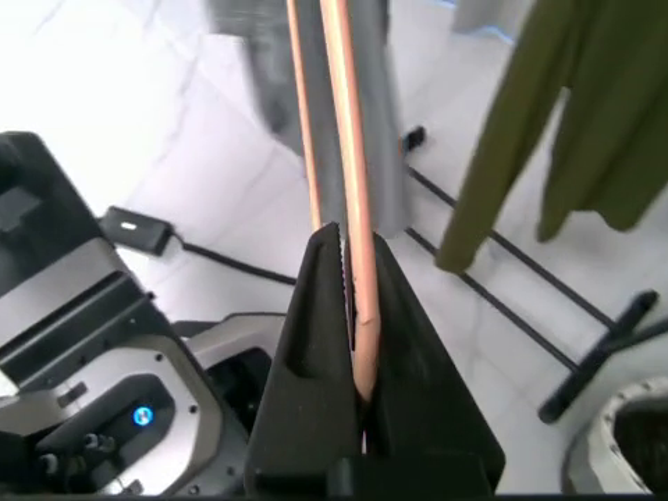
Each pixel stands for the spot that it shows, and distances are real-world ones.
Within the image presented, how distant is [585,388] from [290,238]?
0.811 m

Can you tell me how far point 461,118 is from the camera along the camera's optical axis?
1408mm

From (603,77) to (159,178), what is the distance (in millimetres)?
1225

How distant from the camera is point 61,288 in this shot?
0.426 metres

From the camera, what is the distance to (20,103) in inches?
61.16

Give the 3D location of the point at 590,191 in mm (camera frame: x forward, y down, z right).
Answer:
(699, -90, 388)

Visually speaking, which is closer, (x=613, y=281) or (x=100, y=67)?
(x=613, y=281)

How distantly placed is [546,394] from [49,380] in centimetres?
102.2

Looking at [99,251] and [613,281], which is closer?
[99,251]

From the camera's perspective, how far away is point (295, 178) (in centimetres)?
135.7

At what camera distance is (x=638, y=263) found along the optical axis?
1.172m

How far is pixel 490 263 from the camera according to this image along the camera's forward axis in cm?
120.3

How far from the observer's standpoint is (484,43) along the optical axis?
1528 mm

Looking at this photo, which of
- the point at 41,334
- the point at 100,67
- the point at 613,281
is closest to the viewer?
the point at 41,334

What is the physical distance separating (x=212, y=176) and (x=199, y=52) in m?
0.565

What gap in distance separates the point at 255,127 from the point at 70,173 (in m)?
0.630

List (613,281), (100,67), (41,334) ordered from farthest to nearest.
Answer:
(100,67) > (613,281) > (41,334)

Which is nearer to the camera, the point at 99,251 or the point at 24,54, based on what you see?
the point at 99,251

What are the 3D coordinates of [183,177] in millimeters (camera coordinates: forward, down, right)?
(1382, -231, -479)

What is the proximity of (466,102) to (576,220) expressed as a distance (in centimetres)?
49.2

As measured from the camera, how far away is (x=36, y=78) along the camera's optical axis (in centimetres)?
160.4

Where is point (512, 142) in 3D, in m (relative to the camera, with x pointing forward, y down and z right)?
(0.577, -0.136, 0.224)

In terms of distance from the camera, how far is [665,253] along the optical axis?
1.180m
